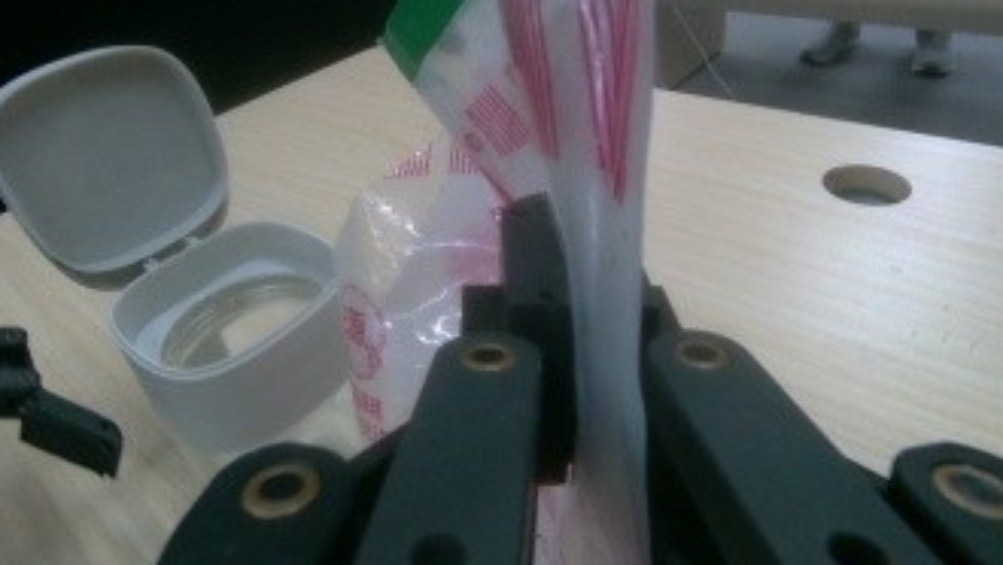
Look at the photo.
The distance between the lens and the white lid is 234 millimetres.
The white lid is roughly 75 millimetres across.
